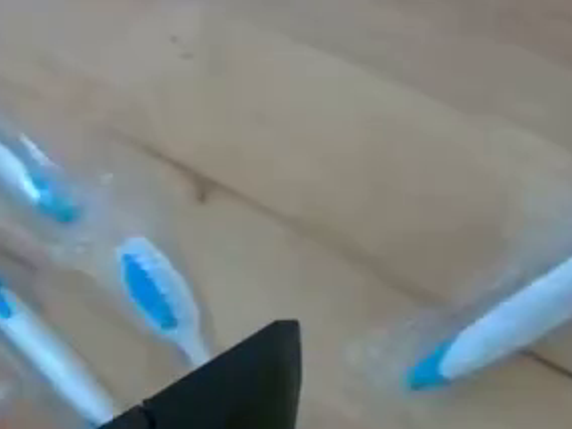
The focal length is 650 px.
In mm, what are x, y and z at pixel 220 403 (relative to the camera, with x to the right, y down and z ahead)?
(-7, 21, 75)

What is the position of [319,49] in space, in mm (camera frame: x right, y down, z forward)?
(10, -44, 181)

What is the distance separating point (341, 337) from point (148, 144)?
8.2 cm

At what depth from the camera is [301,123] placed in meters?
0.185

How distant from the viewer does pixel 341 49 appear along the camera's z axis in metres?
0.178

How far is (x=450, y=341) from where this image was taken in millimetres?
166

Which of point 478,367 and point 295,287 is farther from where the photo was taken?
point 295,287

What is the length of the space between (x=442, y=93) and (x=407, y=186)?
25 millimetres

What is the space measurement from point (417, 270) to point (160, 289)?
0.082m

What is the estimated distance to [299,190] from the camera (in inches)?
7.34

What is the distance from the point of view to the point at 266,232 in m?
0.191

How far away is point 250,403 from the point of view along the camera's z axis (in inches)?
3.14

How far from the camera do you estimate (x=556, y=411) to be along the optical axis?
0.156m

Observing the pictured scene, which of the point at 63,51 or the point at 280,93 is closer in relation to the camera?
the point at 280,93

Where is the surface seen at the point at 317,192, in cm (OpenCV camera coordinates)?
(0.9, -0.6, 18.4)

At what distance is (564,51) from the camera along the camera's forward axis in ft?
0.490

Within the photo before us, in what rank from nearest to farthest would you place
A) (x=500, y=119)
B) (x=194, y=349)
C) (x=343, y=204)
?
(x=500, y=119)
(x=343, y=204)
(x=194, y=349)

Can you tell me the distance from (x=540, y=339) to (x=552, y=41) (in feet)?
0.242

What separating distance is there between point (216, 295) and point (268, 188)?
0.119 feet

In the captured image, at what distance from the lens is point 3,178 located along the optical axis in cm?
23.6

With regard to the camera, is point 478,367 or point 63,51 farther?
point 63,51

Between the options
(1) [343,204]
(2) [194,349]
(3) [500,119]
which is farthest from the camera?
(2) [194,349]
